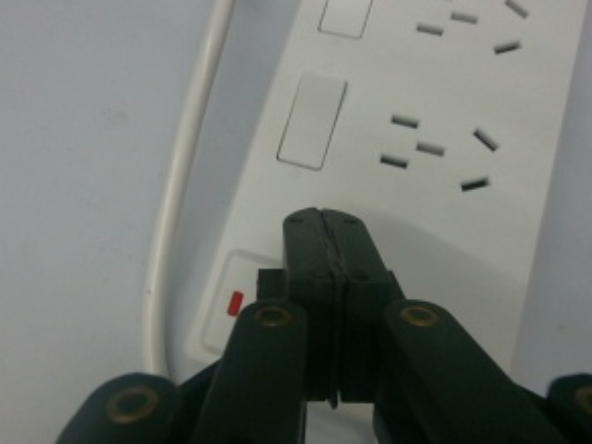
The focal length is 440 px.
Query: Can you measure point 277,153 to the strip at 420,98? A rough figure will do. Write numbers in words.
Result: Four centimetres.
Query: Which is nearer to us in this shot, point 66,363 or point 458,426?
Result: Point 458,426.
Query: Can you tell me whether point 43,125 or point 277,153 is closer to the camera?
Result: Point 277,153.
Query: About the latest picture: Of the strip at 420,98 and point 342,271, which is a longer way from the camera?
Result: The strip at 420,98.
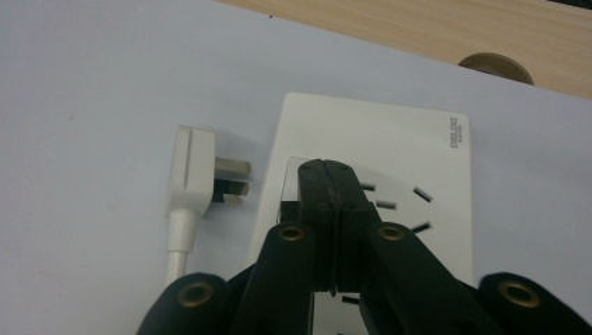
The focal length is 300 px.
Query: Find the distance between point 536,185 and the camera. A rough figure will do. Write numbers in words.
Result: Fifteen centimetres.
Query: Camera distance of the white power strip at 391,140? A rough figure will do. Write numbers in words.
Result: Fourteen centimetres.
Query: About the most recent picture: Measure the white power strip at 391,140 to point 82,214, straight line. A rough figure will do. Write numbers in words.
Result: Sixteen centimetres.
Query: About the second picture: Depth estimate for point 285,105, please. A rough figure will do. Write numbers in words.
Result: Fifteen centimetres.
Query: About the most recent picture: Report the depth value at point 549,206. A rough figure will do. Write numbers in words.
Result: Fourteen centimetres.
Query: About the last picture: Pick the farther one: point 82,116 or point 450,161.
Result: Point 82,116.
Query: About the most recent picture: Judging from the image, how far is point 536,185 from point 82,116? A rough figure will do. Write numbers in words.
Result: Twenty-five centimetres.
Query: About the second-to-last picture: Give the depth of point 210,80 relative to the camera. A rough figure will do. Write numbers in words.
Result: Fourteen centimetres.
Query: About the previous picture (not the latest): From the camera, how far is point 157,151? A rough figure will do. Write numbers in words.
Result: Sixteen centimetres.
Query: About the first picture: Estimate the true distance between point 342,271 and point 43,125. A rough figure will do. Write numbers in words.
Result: Fourteen centimetres.
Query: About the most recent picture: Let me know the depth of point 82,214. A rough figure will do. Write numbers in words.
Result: Fifteen centimetres.
